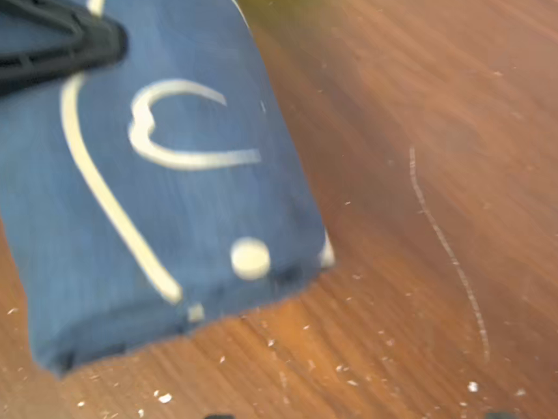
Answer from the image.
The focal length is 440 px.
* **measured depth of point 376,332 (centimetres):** 26.6
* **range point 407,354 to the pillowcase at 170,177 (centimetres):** 17.7
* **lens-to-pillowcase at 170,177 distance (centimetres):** 16.3
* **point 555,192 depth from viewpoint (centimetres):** 29.3
